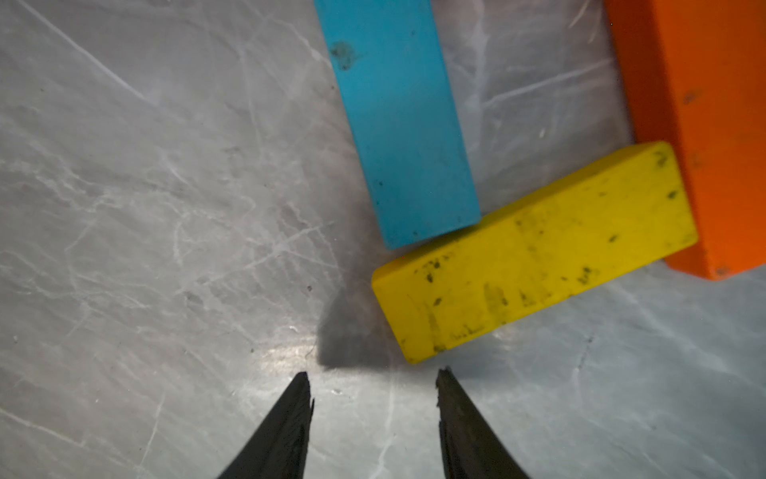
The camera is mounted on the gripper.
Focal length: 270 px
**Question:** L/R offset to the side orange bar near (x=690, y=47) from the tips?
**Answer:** 8.1 centimetres right

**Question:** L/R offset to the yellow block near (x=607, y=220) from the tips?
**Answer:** 6.7 centimetres right

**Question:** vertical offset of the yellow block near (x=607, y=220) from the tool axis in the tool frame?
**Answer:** 5.7 centimetres up

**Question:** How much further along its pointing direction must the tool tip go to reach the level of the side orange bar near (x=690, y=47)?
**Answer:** approx. 2.0 centimetres

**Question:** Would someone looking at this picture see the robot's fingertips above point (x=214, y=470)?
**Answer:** yes

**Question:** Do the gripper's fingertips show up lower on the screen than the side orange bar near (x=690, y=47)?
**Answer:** yes

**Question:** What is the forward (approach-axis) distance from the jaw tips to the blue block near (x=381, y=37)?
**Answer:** approx. 2.4 centimetres

